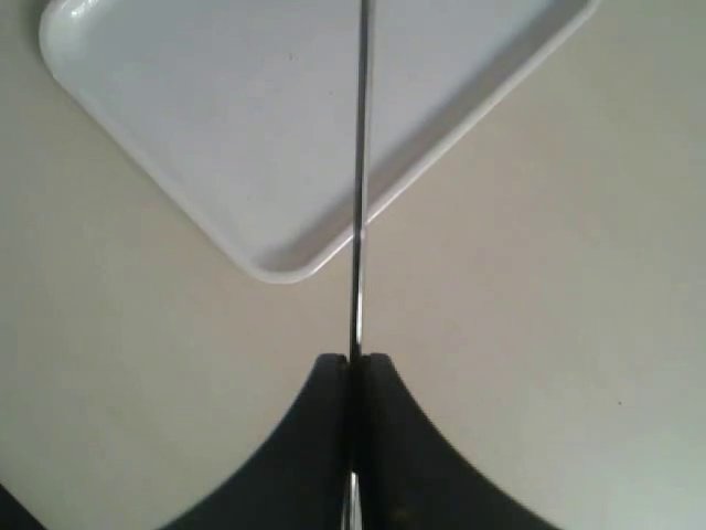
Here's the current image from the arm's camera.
closer to camera: the skewer at column 360, row 165 or the surface at column 432, row 504?
the surface at column 432, row 504

How much distance separates the camera from the tray at column 275, row 260? [inches]
11.7in

Say the depth of the surface at column 616, row 116. [inches]
12.0in

Checking: how far is the surface at column 60, row 59 from my camera right now? [inches]
11.2in

camera to the surface at column 137, row 326 distance pls
[inches]
11.7in

